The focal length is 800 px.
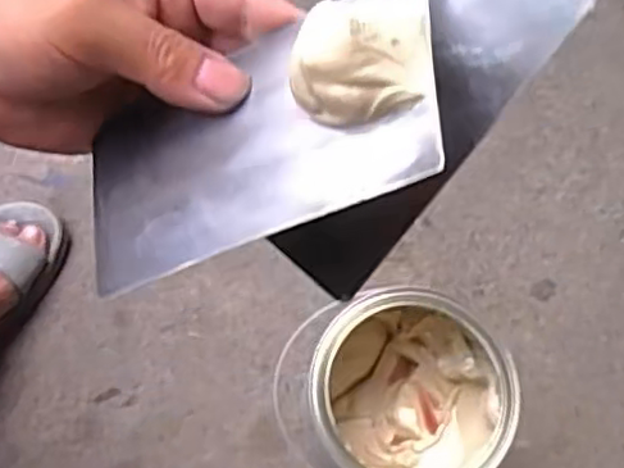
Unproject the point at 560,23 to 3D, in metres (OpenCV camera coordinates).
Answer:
(0.080, -0.068, 0.258)

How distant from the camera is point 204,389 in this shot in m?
0.761

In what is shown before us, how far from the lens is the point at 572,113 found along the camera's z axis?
2.846 ft

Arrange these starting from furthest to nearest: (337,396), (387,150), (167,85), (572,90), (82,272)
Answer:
1. (572,90)
2. (82,272)
3. (337,396)
4. (167,85)
5. (387,150)

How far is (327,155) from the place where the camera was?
0.254m

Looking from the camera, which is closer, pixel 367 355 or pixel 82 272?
pixel 367 355

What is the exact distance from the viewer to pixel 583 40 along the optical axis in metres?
0.888

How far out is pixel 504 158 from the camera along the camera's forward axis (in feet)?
2.757

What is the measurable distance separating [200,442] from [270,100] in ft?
1.768

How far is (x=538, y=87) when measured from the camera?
2.841ft

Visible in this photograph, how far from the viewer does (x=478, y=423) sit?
2.274 ft

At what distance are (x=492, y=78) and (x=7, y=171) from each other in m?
0.663

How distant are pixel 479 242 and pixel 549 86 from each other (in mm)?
196

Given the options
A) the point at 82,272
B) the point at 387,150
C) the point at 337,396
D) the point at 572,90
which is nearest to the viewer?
the point at 387,150

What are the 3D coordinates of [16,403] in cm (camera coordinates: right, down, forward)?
(-27.8, 15.9, 75.0)

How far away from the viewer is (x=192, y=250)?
0.262 m

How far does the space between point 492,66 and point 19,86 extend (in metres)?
0.160

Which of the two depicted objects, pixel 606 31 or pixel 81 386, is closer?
pixel 81 386

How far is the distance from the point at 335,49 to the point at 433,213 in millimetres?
592

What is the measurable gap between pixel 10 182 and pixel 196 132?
0.596 m

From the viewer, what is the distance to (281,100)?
268 mm

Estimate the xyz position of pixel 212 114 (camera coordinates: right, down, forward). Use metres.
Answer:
(-0.035, -0.041, 0.278)
